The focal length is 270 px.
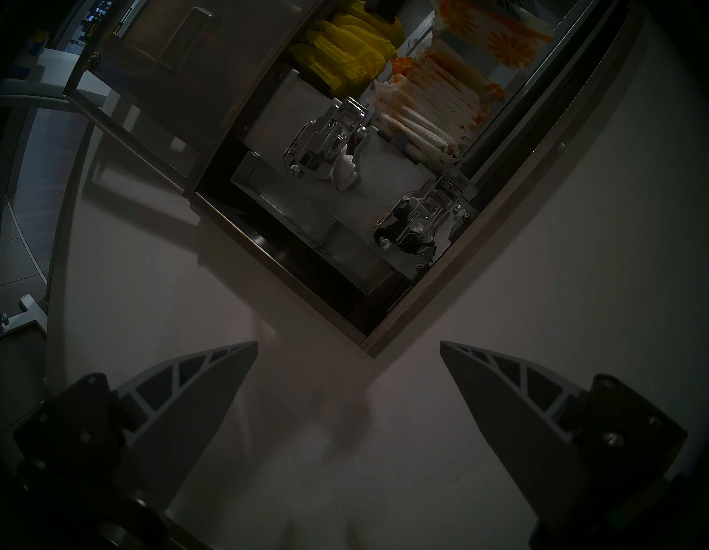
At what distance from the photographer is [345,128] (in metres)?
0.265

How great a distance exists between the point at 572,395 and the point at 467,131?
0.845ft

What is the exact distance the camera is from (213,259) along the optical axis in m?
0.380

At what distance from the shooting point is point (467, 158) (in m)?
0.270

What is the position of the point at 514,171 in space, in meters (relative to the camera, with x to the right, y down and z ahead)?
(0.158, -0.097, 0.240)

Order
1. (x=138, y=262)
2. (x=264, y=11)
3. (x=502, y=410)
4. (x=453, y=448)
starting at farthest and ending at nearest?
(x=138, y=262)
(x=453, y=448)
(x=264, y=11)
(x=502, y=410)

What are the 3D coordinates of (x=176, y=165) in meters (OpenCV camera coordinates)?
(-0.252, -0.155, 0.362)

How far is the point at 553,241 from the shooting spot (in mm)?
295

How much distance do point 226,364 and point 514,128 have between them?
0.327 metres

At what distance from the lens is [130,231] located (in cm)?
40.0

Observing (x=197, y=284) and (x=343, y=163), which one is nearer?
(x=343, y=163)

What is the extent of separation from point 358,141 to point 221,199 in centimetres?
17.9

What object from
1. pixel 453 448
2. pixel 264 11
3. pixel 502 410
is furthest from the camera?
pixel 453 448

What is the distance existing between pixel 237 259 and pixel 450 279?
0.286 metres

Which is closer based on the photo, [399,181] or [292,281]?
[399,181]

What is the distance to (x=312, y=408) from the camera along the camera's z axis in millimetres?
401

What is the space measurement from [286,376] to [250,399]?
0.278ft

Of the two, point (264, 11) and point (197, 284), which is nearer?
point (264, 11)

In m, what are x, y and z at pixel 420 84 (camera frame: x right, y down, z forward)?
(0.069, -0.184, 0.244)

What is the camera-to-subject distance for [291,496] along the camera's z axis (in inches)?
17.81

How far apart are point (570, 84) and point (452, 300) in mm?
279

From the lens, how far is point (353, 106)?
0.845 feet

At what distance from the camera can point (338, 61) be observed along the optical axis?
263 mm
